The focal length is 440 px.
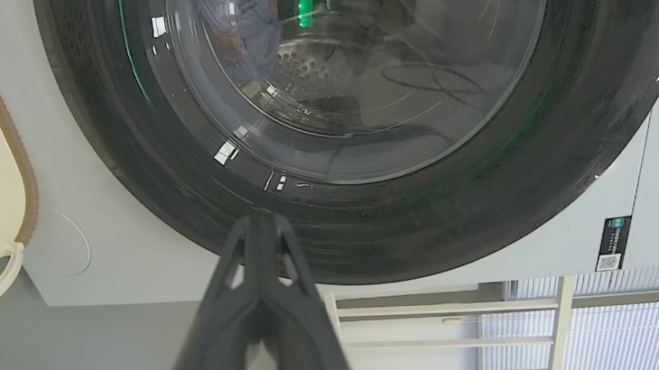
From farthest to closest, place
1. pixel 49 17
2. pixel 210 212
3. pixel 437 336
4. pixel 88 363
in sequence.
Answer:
pixel 437 336 > pixel 88 363 > pixel 210 212 > pixel 49 17

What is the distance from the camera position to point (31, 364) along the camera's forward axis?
1.714 feet

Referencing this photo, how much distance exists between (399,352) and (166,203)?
4.999 ft

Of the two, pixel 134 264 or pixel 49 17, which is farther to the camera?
pixel 134 264

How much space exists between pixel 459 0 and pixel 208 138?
0.238 metres

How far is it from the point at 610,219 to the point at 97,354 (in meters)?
0.696

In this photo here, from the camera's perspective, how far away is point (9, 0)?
1.085 feet

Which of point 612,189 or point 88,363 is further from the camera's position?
point 88,363

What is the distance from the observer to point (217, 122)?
394 mm

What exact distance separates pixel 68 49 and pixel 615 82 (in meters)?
0.412

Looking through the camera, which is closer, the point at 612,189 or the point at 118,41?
the point at 118,41

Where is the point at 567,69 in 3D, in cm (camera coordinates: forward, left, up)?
(33.6, -17.4, 8.6)

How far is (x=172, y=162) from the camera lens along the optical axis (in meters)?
0.370

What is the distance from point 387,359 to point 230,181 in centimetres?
153.7

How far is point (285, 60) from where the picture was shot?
392mm

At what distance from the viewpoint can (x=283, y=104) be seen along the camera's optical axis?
406mm

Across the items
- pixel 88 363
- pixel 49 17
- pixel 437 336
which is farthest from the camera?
pixel 437 336

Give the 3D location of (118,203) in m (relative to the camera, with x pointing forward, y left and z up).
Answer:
(0.442, 0.224, -0.021)

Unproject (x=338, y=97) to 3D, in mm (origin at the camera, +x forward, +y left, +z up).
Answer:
(400, -7, 80)

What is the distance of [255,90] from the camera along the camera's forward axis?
15.79 inches

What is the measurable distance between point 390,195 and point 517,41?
15.8cm

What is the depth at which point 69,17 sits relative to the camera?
12.06 inches

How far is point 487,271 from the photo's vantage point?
0.469 m
